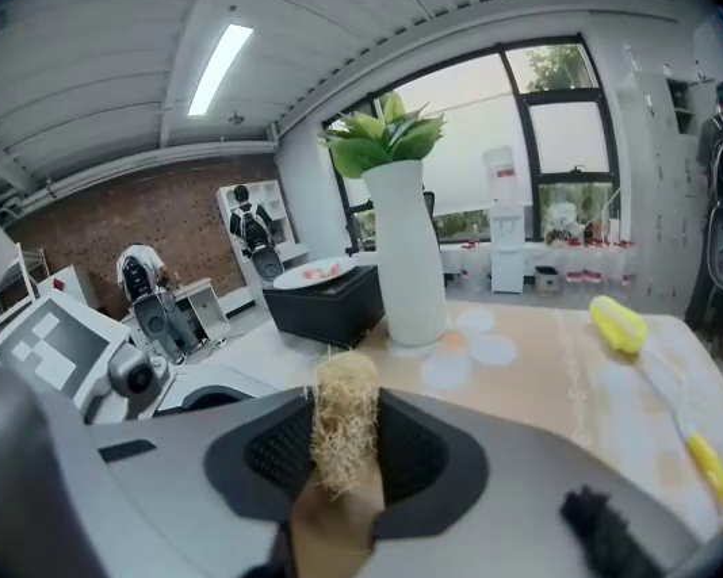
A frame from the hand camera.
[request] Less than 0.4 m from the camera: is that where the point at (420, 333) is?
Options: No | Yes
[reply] Yes
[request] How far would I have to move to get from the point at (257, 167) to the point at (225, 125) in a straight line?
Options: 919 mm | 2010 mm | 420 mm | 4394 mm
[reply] 919 mm
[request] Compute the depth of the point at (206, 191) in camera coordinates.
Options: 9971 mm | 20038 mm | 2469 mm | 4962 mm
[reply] 2469 mm
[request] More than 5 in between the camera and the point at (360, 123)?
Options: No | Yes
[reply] Yes
